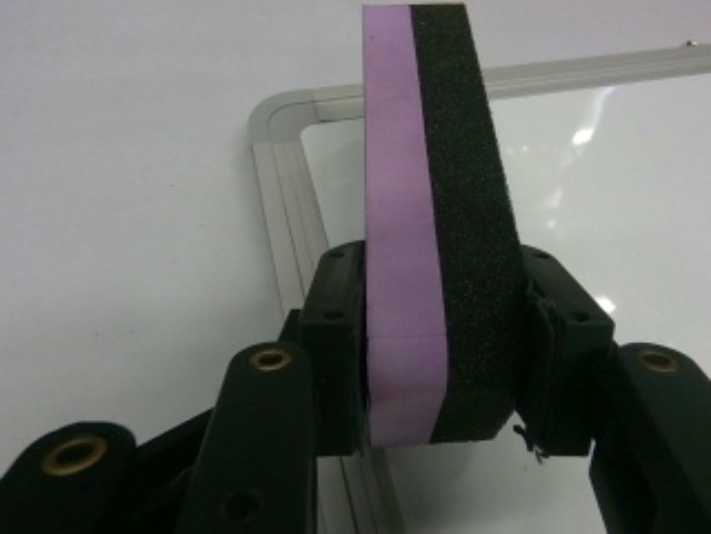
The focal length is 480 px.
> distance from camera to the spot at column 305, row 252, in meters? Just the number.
0.145
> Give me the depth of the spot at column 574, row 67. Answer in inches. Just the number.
7.8
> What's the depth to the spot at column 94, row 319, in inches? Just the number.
5.7
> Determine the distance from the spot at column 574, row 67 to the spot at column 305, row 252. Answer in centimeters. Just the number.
14.4
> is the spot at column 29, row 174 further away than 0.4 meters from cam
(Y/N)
N
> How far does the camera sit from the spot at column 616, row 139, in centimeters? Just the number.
17.6
